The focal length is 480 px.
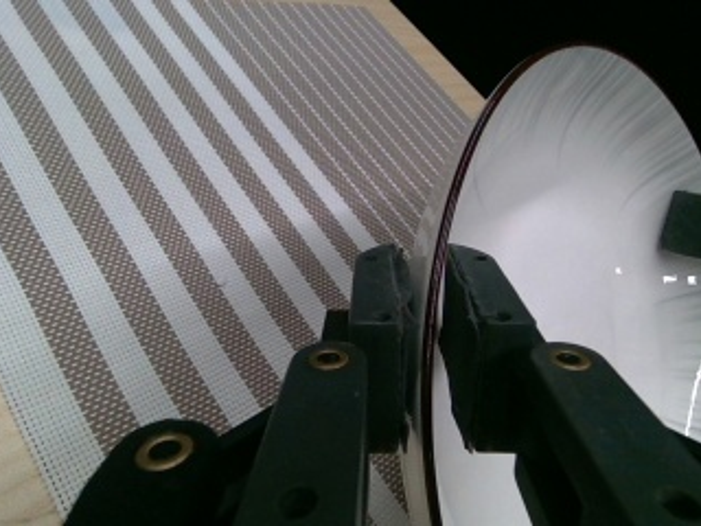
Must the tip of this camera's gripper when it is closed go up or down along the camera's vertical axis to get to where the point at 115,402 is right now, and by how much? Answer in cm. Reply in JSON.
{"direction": "down", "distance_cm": 3.5}

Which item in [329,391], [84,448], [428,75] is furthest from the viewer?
[428,75]

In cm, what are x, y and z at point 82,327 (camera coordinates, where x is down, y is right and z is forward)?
(2.1, -8.6, 15.9)

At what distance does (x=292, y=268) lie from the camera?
203 mm

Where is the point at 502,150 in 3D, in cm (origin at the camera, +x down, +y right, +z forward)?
(-3.3, 4.5, 13.8)

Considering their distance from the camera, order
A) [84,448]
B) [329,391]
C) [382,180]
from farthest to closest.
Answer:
[382,180] → [84,448] → [329,391]

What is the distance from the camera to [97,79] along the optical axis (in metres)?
0.222

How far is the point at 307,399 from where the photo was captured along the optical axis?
0.063 metres

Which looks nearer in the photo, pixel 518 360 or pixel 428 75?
pixel 518 360

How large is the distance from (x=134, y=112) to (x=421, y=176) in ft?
0.496

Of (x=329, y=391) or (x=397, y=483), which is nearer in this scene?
(x=329, y=391)

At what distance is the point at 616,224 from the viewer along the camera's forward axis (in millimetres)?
179

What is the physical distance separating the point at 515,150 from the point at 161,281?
0.131 metres

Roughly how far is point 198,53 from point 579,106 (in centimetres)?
20.0

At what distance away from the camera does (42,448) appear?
0.136 meters

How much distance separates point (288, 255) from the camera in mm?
207

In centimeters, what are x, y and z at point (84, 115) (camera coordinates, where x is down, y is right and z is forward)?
(-6.3, -11.2, 20.8)

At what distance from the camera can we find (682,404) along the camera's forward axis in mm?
180

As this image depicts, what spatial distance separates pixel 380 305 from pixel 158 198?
146 mm

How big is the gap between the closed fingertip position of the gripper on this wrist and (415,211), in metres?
0.150

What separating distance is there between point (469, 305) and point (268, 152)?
17.9 cm

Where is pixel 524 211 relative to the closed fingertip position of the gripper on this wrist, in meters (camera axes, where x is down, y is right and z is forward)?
(-0.025, 0.042, 0.045)

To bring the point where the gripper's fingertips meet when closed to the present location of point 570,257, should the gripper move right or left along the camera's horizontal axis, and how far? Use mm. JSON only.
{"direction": "right", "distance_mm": 64}

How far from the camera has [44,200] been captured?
0.179 metres

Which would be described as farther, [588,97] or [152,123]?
[152,123]

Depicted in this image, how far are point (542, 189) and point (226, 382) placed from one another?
0.418 feet

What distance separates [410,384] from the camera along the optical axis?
8.3 centimetres
